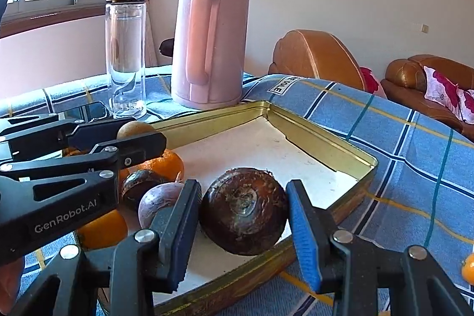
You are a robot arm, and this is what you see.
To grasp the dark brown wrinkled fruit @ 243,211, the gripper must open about 3.9 cm.
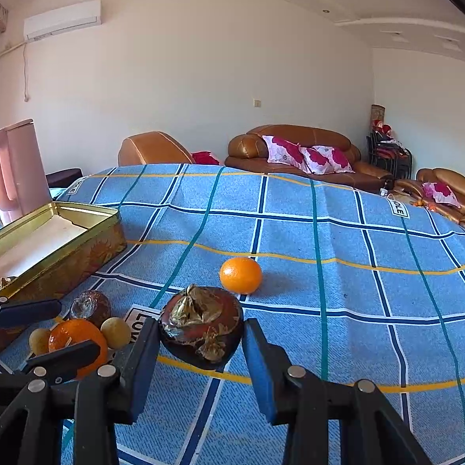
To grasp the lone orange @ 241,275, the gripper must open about 4.1 cm.
